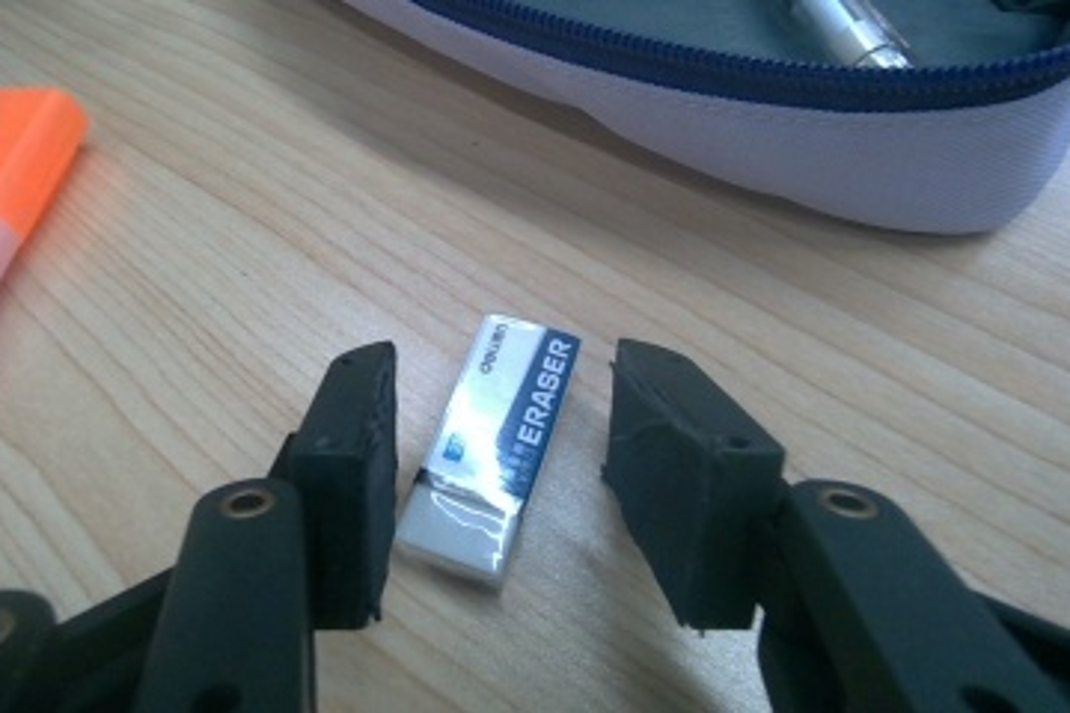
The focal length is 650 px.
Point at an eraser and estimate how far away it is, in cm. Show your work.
Pixel: (494, 441)
Endpoints: (444, 565), (537, 324)
Apparent size = sqrt((537 - 444)^2 + (565 - 324)^2) = 258 px
Actual size ≈ 4.4 cm
Distance from the camera = focal length * actual size / apparent size = 650 * 4.4 / 258 = 11.1 cm
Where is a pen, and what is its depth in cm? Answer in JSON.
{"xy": [848, 31], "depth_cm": 13.7}
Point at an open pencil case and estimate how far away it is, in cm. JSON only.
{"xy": [774, 120], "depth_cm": 10.9}
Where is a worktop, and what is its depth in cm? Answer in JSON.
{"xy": [191, 224], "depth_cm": 14.9}
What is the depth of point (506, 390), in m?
0.107
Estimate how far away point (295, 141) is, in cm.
16.1
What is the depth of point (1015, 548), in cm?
9.7
